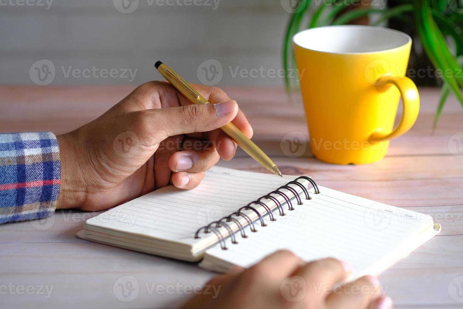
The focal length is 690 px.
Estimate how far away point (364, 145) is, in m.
0.522
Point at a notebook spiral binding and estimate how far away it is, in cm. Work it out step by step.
Position in the image: (260, 217)
Edges: (194, 237), (315, 182)
Size in the image = sqrt((315 - 194)^2 + (237 - 182)^2) = 133 px
True size ≈ 7.8 cm
Depth = focal length * true size / size in the image = 690 * 7.8 / 133 = 40.5 cm
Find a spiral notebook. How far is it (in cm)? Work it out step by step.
Position in the image: (260, 222)
Edges: (88, 219), (438, 228)
Size in the image = sqrt((438 - 88)^2 + (228 - 219)^2) = 350 px
True size ≈ 20.9 cm
Depth = focal length * true size / size in the image = 690 * 20.9 / 350 = 41.2 cm
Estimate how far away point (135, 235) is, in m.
0.402
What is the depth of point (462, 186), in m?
0.491
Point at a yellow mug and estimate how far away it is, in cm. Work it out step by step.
Position in the image: (355, 90)
Edges: (349, 25), (360, 162)
Size in the image = sqrt((360 - 349)^2 + (162 - 25)^2) = 137 px
True size ≈ 10.2 cm
Depth = focal length * true size / size in the image = 690 * 10.2 / 137 = 51.4 cm
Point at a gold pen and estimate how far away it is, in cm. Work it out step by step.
Position in the image: (225, 128)
Edges: (156, 63), (282, 176)
Size in the image = sqrt((282 - 156)^2 + (176 - 63)^2) = 169 px
True size ≈ 11.7 cm
Depth = focal length * true size / size in the image = 690 * 11.7 / 169 = 47.8 cm
